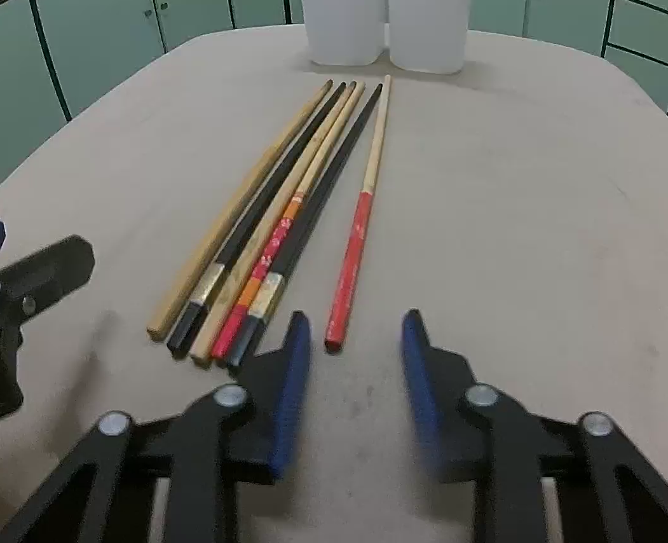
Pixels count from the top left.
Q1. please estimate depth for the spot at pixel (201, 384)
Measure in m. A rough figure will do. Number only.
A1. 0.13

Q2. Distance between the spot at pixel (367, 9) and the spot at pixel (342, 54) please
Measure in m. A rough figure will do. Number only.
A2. 0.05

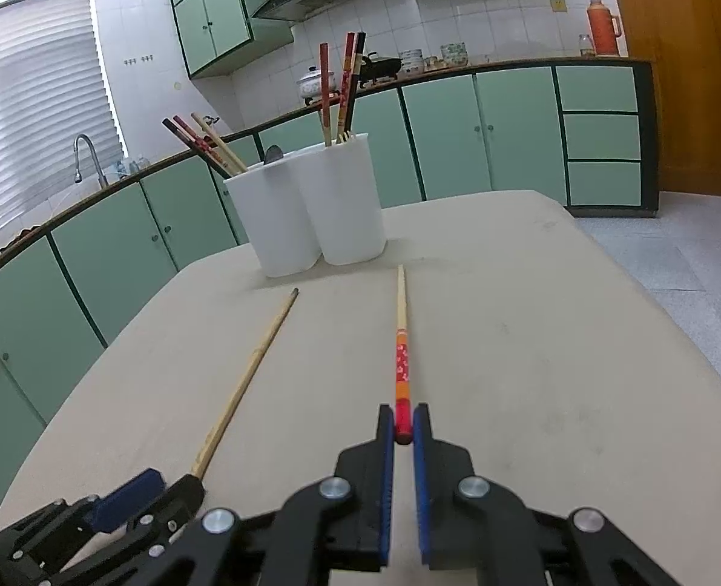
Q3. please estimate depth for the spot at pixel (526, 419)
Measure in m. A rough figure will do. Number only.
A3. 0.16

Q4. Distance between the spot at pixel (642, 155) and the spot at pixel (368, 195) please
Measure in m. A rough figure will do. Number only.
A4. 1.62

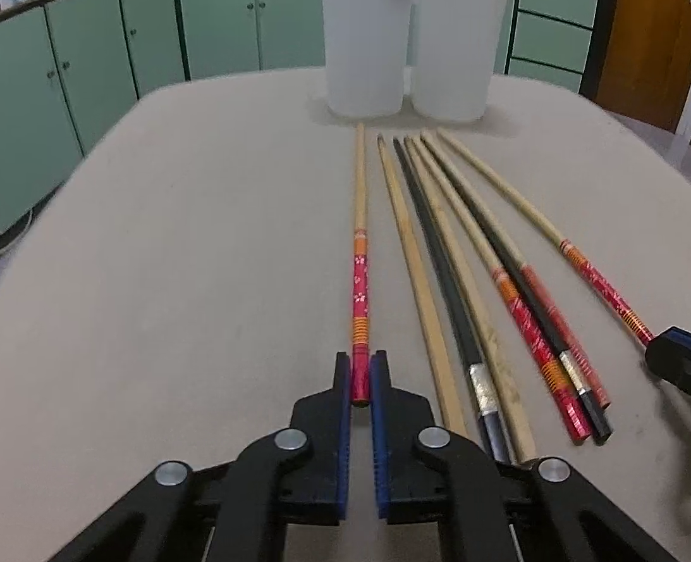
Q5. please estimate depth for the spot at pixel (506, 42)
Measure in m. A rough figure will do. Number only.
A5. 1.37

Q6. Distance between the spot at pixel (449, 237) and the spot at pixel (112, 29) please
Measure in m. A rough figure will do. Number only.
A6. 1.77

